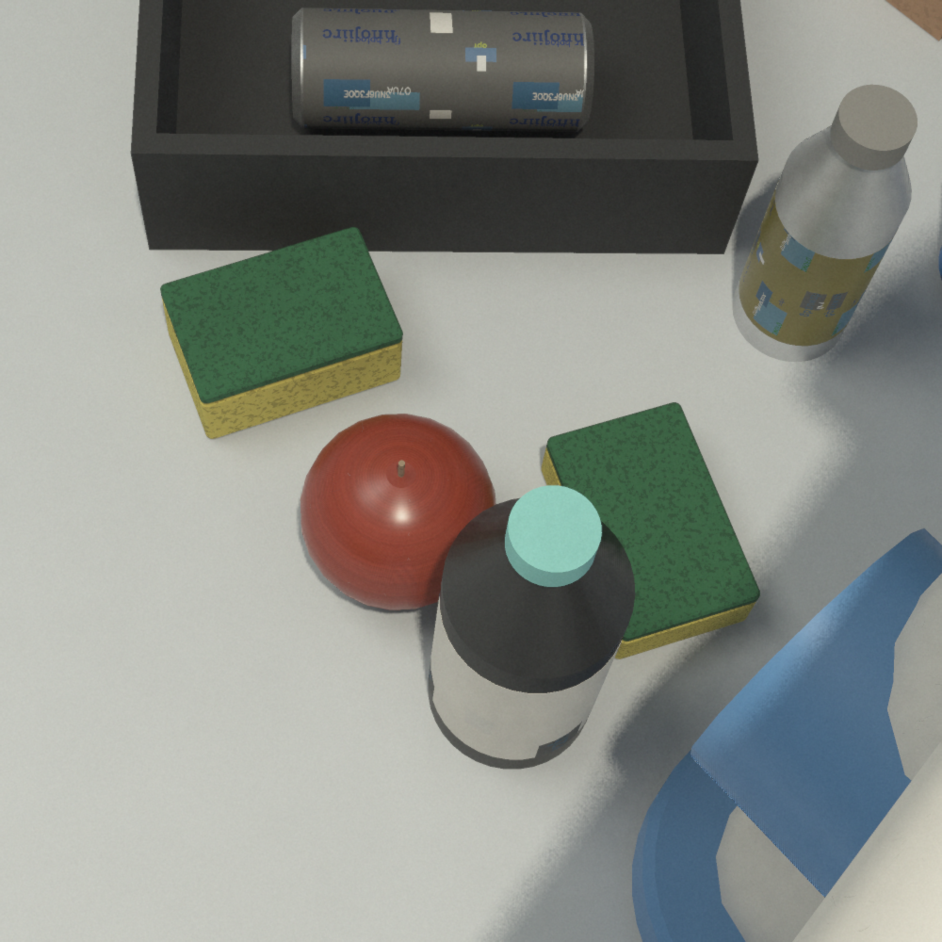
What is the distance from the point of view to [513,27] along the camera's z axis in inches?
30.97

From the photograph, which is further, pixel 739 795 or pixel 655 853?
pixel 655 853

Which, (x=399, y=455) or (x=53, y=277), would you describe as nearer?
(x=399, y=455)

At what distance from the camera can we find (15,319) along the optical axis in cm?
77.4

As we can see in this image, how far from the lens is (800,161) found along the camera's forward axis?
698mm

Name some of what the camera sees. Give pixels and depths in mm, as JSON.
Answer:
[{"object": "sponge", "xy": [659, 523], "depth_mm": 721}, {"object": "can", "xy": [442, 70], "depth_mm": 781}]

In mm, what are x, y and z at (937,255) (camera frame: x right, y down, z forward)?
(215, -99, 818)

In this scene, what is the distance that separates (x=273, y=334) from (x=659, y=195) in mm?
177

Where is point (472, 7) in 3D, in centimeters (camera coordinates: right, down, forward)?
(0.1, -22.4, 85.6)

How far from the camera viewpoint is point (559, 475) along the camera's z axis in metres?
0.729

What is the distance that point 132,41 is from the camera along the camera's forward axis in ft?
2.750

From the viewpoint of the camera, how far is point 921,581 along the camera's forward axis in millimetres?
505

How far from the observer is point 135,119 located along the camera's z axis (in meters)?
0.731

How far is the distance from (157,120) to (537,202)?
0.538ft

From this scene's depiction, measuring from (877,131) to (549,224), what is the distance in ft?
0.553

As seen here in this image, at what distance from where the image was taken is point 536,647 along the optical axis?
59.0 cm

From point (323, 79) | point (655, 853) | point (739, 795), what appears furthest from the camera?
point (323, 79)

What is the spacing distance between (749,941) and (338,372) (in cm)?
28.2
